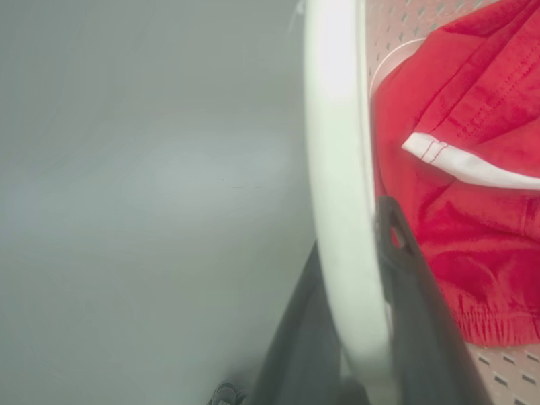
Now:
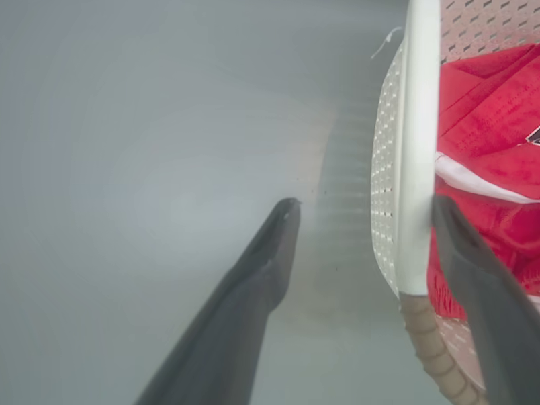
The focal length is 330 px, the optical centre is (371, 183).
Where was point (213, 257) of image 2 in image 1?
[256, 82]
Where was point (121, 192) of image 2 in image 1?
[195, 43]
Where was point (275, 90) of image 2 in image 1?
out of view
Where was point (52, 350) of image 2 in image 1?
[163, 143]
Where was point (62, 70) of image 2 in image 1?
out of view
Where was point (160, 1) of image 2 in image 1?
out of view
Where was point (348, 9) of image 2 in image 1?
out of view
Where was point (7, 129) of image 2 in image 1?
[118, 8]
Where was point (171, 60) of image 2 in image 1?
out of view
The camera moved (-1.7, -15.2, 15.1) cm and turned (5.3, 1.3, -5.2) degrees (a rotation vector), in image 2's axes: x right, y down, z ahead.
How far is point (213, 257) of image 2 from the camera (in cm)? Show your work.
In image 1: (256, 82)
Lens distortion: small
With the camera's turn undone = (256, 82) rotated by (-5.3, -1.3, 5.2) degrees = (259, 104)
Shift in y = 104 − 257 = -153 px
Pixels from centre = 104 − 183 = -79 px
Depth = (focal length × move down − pixels from centre × move ahead) / shift = (330 × (-15.2) − (-79) × 15.1) / (-153) = (-5016 − (-1192.9)) / (-153) = -3823.1 / (-153) = 25.0 cm
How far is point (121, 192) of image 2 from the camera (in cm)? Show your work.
In image 1: (195, 43)
Lens distortion: too large to triangulate
Depth ≈ 23.5 cm
